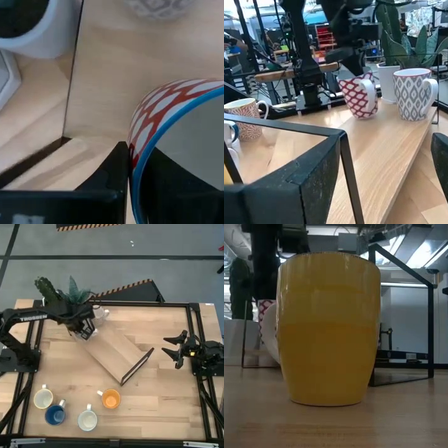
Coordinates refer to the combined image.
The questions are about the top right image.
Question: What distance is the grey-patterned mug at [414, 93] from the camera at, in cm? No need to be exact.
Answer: Close to 42 cm.

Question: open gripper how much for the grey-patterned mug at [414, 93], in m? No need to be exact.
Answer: About 0.09 m, judging by the image.

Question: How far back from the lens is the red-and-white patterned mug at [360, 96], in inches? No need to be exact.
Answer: 19 in or so.

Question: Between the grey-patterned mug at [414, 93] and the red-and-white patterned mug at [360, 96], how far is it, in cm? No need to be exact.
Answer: I get 12 cm.

